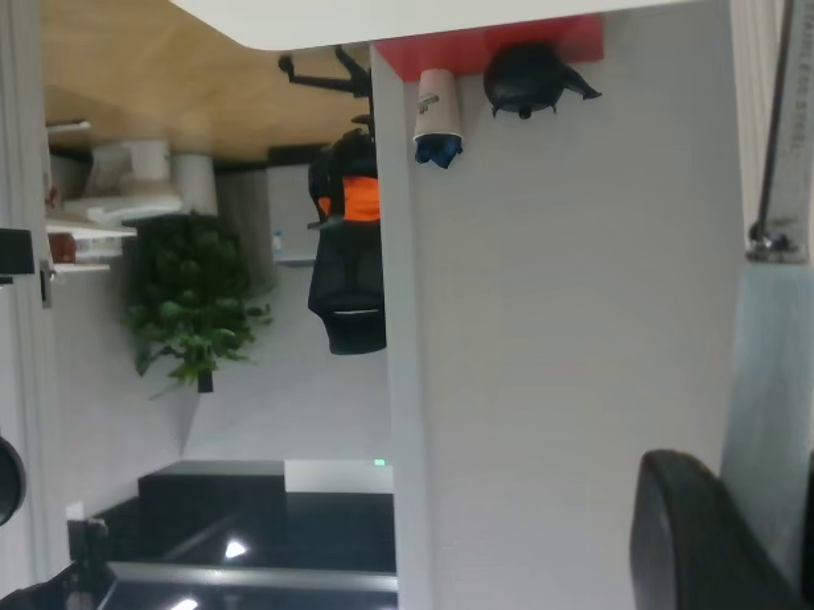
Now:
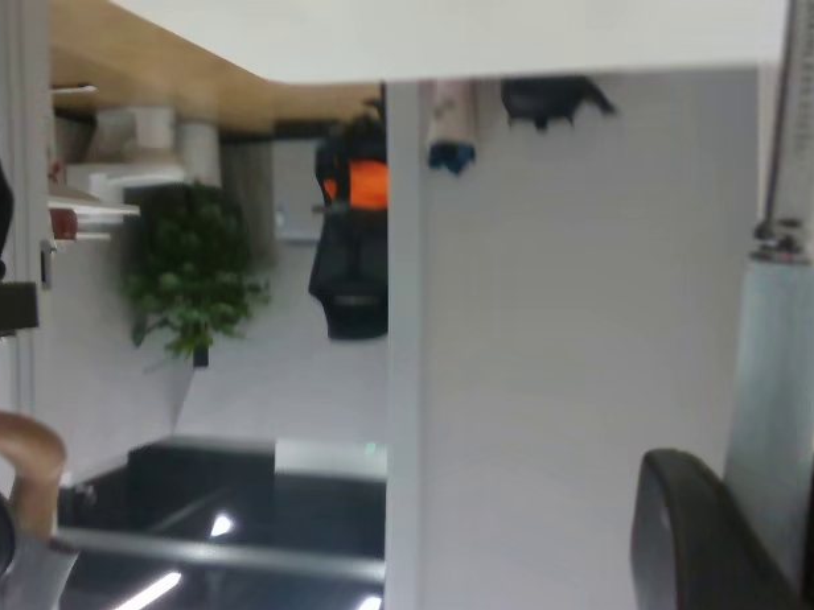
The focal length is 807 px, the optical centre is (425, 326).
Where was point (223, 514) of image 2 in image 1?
[236, 538]
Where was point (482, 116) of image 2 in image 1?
[467, 110]
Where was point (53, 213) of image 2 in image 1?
[52, 237]
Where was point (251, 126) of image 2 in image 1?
[244, 152]
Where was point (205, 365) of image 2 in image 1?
[210, 390]
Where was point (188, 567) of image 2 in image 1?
[205, 591]
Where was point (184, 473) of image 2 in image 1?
[194, 500]
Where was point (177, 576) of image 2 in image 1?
[195, 600]
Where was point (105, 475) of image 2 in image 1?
[116, 507]
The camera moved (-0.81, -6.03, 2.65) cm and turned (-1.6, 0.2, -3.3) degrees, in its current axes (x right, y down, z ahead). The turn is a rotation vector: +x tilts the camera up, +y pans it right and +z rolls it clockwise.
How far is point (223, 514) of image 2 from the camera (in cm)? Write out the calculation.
Same point in image 1: (236, 538)
Lens distortion: small
Corrected for the turn = (236, 538) rotated by (1.6, -0.2, 3.3) degrees = (223, 503)
Parallax in y = 503 - 514 = -11 px
Pixels from centre = 503 - 326 = 177 px
Depth = (focal length * move down - pixels from centre * move ahead) / parallax = (807 * (-6.03) - 177 * 2.65) / (-11) = (-4866.21 - 469.05) / (-11) = -5335.26 / (-11) = 485.0 cm
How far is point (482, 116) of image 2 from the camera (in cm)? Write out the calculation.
Same point in image 1: (467, 110)
Lens distortion: small
Corrected for the turn = (467, 110) rotated by (1.6, -0.2, 3.3) degrees = (478, 88)
Parallax in y = 88 - 116 = -28 px
Pixels from centre = 88 - 326 = -238 px
Depth = (focal length * move down - pixels from centre * move ahead) / parallax = (807 * (-6.03) - (-238) * 2.65) / (-28) = (-4866.21 - (-630.7)) / (-28) = -4235.51 / (-28) = 151.3 cm
